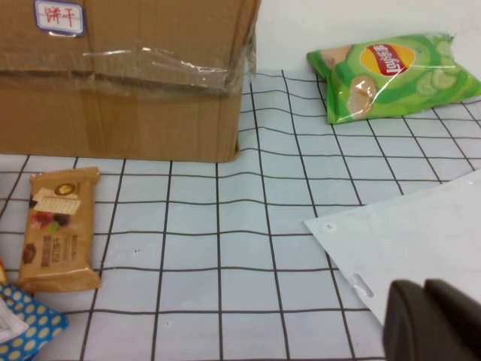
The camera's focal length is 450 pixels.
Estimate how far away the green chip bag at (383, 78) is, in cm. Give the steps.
Actual span ≈ 15.9 cm
Edges: (328, 88), (460, 65)
Apparent span = √((460 − 328)² + (88 − 65)²) = 134 px
Depth = focal length × actual span ÷ apparent span = 450 × 15.9 ÷ 134 = 53.4 cm
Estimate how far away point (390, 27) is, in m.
0.596
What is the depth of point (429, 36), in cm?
58.4
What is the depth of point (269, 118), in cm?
55.1
